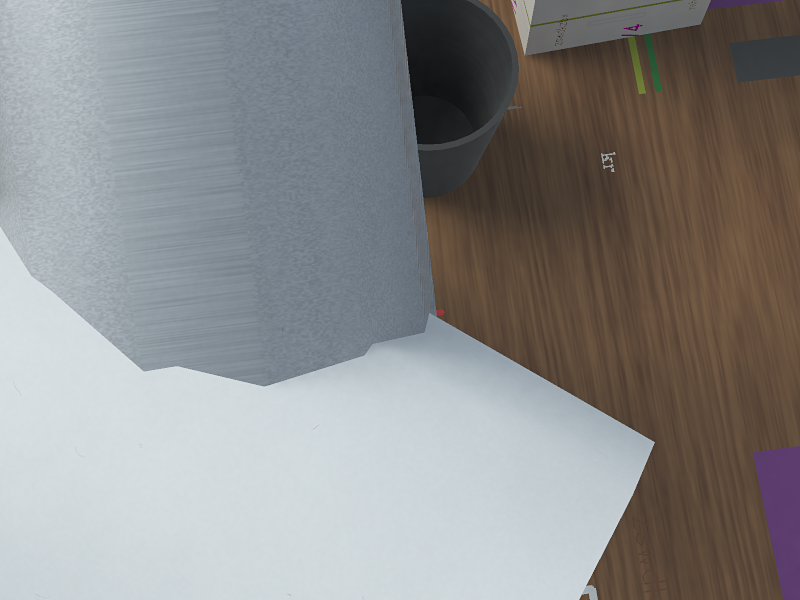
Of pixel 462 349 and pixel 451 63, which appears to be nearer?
pixel 462 349

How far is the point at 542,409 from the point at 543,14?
0.55 m

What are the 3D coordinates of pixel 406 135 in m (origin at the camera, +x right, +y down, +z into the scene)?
(0.001, -0.026, 0.223)

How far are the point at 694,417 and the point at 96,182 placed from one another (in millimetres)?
557

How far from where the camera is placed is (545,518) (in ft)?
0.65

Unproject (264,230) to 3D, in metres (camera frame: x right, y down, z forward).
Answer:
(-0.019, -0.010, 0.199)

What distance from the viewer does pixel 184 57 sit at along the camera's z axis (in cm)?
19.5

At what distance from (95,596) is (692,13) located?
63.7cm

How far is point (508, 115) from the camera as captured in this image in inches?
30.11

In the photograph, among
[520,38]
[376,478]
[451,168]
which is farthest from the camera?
[520,38]

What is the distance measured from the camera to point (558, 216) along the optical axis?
0.75m

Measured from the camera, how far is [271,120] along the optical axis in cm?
19.9

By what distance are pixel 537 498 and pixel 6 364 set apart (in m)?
0.08

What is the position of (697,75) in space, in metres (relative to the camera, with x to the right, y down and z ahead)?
(0.163, -0.123, 0.772)

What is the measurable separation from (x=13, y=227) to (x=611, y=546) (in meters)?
0.53

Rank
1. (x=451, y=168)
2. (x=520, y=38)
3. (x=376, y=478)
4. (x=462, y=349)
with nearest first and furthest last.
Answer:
1. (x=376, y=478)
2. (x=462, y=349)
3. (x=451, y=168)
4. (x=520, y=38)

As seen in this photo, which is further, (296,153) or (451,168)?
(451,168)

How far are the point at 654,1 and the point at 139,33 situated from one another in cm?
58.9

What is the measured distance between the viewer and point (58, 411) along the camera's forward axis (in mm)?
197

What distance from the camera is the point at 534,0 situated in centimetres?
71.9

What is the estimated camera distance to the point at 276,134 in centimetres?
20.0

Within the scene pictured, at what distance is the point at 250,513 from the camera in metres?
0.19

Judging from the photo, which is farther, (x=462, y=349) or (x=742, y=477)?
(x=742, y=477)
